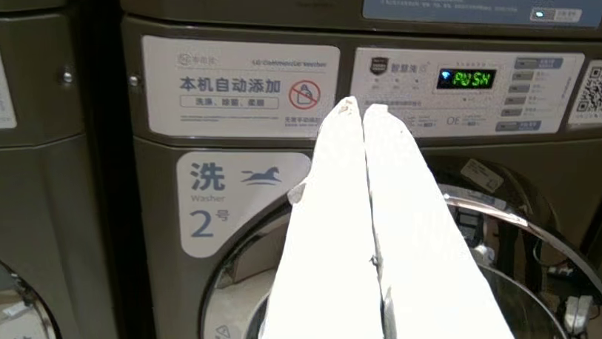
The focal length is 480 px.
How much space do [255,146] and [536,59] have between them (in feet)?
1.11

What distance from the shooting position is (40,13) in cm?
46.2

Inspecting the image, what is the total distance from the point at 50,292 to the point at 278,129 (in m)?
0.38

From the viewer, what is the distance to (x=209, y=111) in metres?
0.53

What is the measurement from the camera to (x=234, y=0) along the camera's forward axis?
46.1 cm

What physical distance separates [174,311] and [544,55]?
0.59 meters

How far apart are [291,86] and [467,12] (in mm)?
201

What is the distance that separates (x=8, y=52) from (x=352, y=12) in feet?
1.09

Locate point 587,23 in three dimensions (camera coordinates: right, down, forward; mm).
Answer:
(328, -167, 533)

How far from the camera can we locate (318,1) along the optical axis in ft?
1.54

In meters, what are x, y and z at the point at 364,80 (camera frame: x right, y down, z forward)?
(0.069, -0.098, 0.522)

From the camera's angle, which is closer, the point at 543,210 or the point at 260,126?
the point at 260,126

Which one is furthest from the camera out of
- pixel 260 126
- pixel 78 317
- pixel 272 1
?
pixel 78 317

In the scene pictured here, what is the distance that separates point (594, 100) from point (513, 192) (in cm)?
16.9

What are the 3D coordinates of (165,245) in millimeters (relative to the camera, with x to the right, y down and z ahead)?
(-175, 97, 631)

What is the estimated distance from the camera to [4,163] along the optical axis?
0.53 m

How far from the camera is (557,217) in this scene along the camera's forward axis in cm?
71.7

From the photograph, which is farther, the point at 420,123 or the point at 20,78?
the point at 420,123

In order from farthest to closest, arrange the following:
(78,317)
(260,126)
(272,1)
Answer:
(78,317), (260,126), (272,1)

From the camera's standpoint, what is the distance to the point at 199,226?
0.61 meters

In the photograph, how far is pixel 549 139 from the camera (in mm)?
618

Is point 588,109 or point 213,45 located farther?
point 588,109

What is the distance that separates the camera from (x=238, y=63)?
49.6cm
